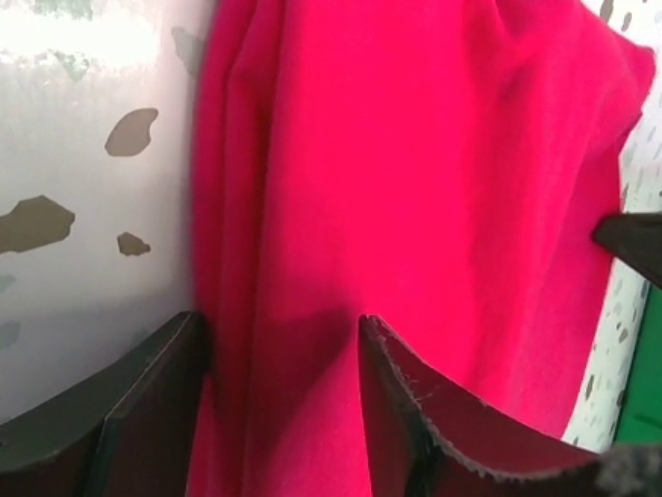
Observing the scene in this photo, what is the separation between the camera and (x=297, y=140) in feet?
0.43

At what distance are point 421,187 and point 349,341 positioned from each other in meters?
0.05

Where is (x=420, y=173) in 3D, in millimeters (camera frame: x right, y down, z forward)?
(25, -21, 166)

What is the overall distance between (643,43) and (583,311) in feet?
0.56

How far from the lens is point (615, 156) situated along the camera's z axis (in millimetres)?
259

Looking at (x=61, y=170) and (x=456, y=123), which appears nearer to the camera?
(x=61, y=170)

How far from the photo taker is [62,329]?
0.414 ft

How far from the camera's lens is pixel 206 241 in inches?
5.64

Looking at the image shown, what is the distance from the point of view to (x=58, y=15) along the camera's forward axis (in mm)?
109

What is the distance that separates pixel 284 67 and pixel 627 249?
20.1 cm

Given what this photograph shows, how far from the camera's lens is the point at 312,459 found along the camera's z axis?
155 millimetres

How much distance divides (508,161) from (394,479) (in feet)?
0.40

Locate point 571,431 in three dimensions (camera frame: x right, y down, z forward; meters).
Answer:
(0.169, 0.128, 0.423)

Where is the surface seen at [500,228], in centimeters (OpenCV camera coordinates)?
(5.3, -0.7, 18.8)

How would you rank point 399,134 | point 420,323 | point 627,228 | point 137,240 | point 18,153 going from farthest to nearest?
point 627,228, point 420,323, point 399,134, point 137,240, point 18,153

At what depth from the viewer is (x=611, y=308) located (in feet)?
1.38

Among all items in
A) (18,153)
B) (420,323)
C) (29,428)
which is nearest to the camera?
(29,428)

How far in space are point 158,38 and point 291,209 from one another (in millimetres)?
47

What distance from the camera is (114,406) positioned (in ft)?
0.28

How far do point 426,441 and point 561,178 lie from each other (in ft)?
0.50

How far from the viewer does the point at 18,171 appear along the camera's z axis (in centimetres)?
11.1

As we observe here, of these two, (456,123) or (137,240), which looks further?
(456,123)

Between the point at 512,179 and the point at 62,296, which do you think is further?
the point at 512,179
